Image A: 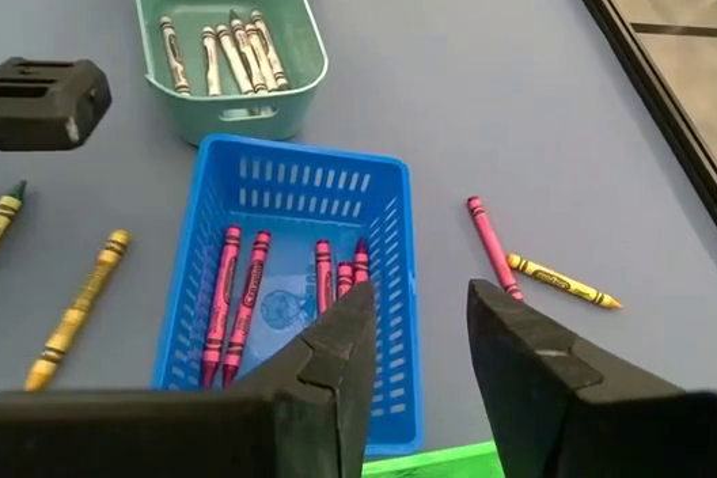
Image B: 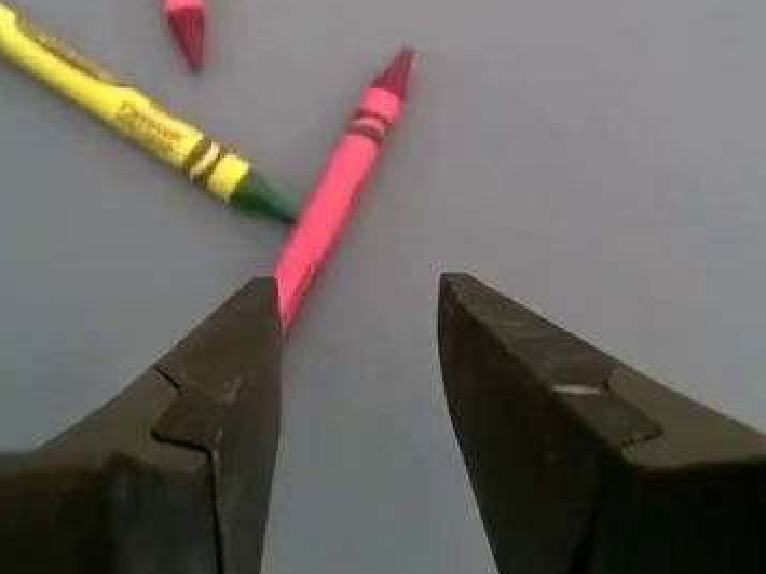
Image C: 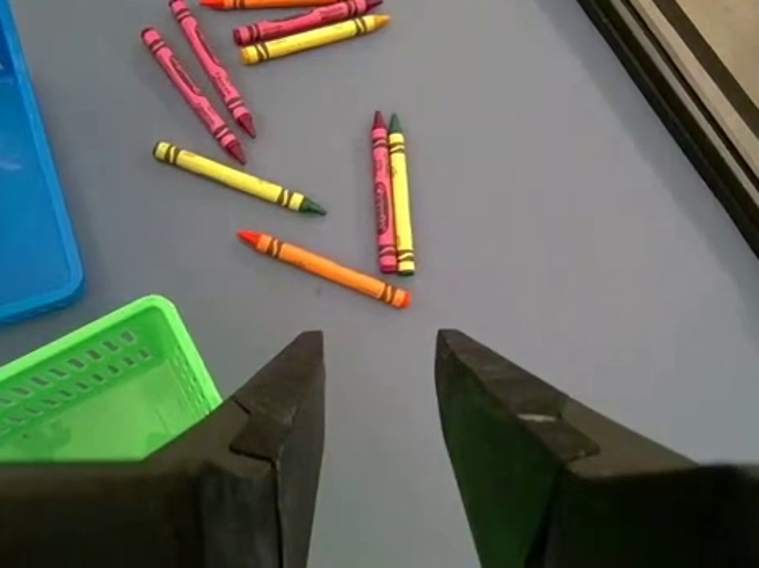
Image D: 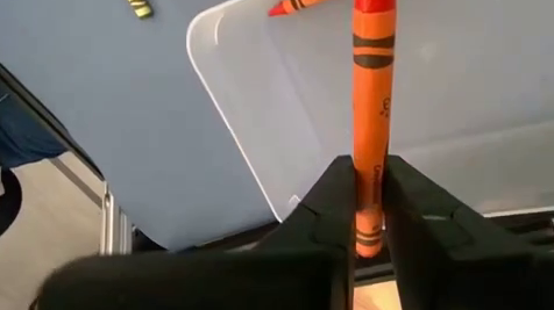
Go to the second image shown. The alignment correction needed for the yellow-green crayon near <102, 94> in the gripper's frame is 5 cm left and 3 cm up.
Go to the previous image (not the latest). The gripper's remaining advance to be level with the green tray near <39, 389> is 8 cm.
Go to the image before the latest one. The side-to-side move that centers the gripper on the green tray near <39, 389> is 12 cm left.
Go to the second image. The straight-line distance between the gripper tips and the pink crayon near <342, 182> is 4 cm.
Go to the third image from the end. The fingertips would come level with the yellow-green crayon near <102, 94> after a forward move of 5 cm.
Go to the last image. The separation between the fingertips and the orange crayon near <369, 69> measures 4 cm.
